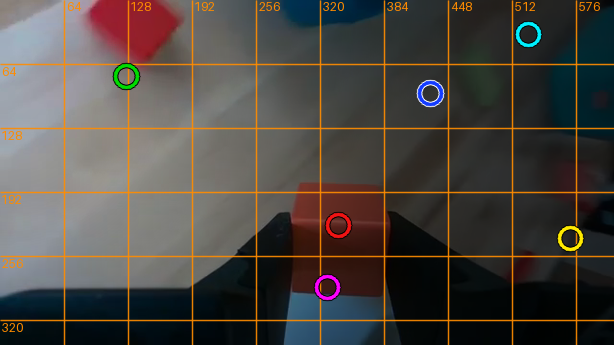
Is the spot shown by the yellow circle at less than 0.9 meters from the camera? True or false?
True.
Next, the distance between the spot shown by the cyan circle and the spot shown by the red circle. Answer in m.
0.424 meters.
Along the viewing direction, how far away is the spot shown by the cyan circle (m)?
0.372 meters.
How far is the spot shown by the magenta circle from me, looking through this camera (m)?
0.097 meters.
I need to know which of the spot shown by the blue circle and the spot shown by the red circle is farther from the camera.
The spot shown by the blue circle.
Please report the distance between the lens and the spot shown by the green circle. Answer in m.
0.166 meters.
